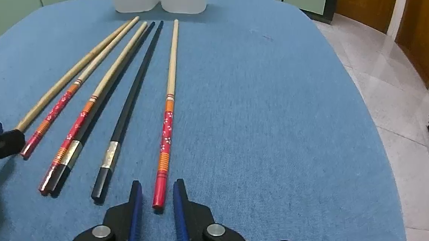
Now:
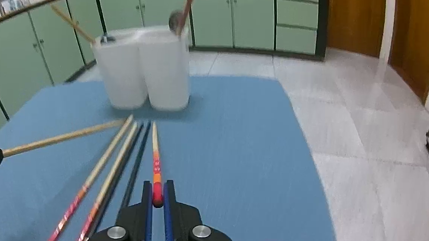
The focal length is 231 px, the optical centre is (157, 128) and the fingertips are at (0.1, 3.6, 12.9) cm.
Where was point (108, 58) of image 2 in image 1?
out of view
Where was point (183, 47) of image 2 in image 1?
out of view
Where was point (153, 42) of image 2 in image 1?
out of view
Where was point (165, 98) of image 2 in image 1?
[179, 2]
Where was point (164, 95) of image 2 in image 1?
out of view
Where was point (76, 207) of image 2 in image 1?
[64, 105]
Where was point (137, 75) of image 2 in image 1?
out of view
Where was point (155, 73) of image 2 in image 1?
out of view
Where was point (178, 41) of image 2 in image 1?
out of view
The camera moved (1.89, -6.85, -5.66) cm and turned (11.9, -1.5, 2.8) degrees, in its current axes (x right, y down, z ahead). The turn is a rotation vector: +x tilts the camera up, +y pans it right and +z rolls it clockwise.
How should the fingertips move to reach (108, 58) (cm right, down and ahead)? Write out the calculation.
In image 1: out of view, so can't triangulate
Depth ≈ 34.1 cm
Right of the camera ≈ -7.6 cm
Down from the camera ≈ -10.8 cm
Offset = (right, down, depth) - fingertips = (-7.6, -10.8, 34.1) - (0.1, 3.6, 12.9) = (-7.7, -14.4, 21.2) cm
Would closing now pinch that exact spot? no
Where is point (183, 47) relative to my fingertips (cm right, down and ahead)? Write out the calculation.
In image 1: out of view, so can't triangulate
Depth ≈ 31.6 cm
Right of the camera ≈ 3.8 cm
Down from the camera ≈ -11.6 cm
Offset = (right, down, depth) - fingertips = (3.8, -11.6, 31.6) - (0.1, 3.6, 12.9) = (3.7, -15.2, 18.7) cm
Would closing now pinch that exact spot? no
